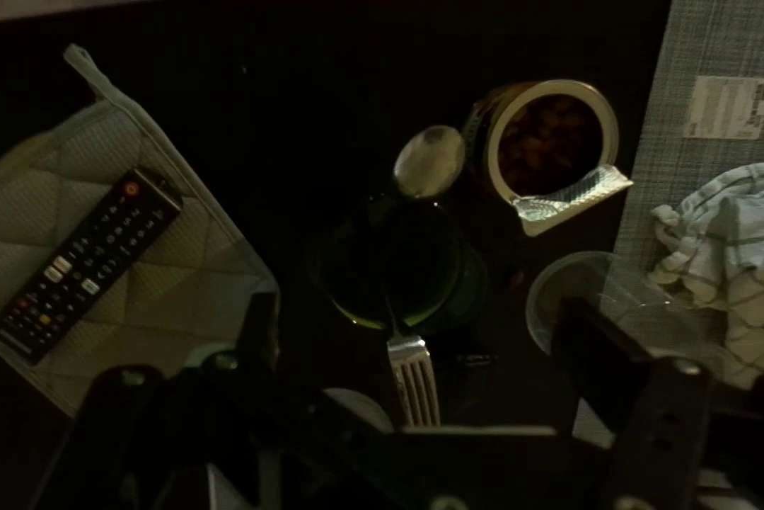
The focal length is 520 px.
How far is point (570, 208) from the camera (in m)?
0.323
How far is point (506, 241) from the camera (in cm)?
40.8
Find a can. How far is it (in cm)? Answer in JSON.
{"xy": [546, 210], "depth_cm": 32.5}
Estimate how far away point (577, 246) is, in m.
0.413
